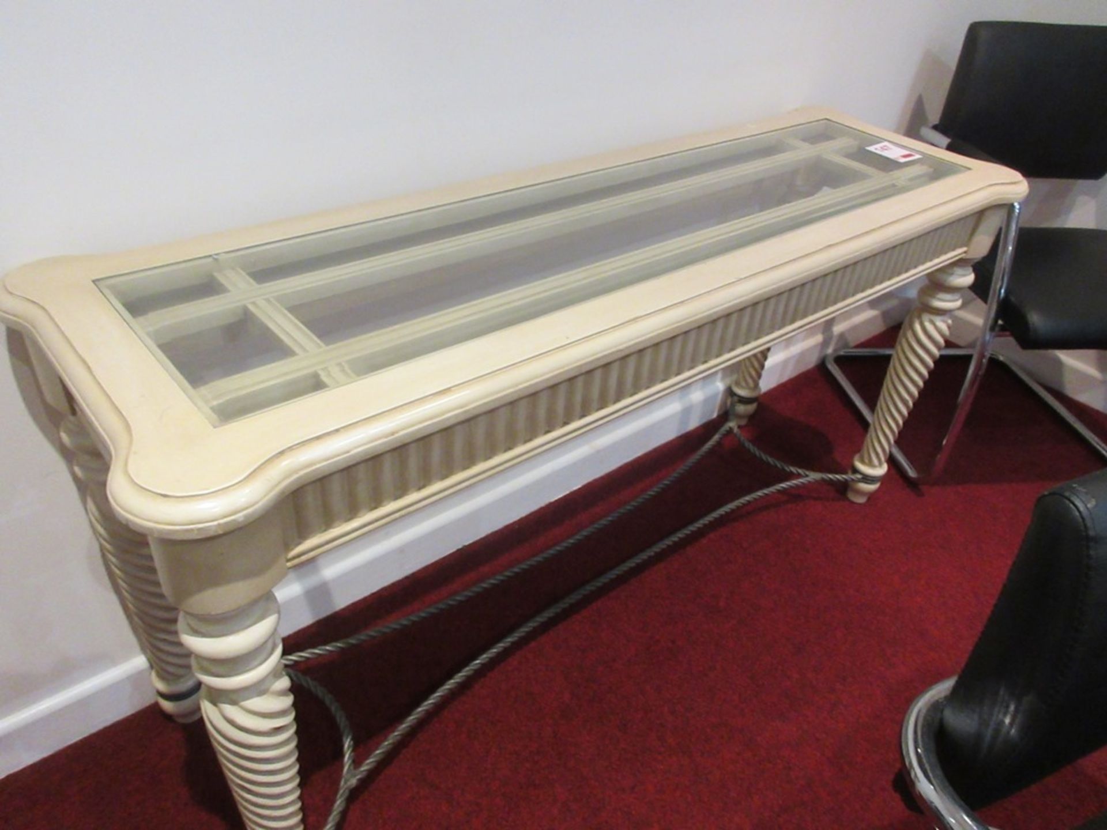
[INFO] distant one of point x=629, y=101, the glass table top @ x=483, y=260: point x=629, y=101
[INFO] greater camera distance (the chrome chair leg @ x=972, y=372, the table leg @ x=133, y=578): the chrome chair leg
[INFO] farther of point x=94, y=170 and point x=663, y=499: point x=663, y=499
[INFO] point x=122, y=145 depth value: 1.12 m
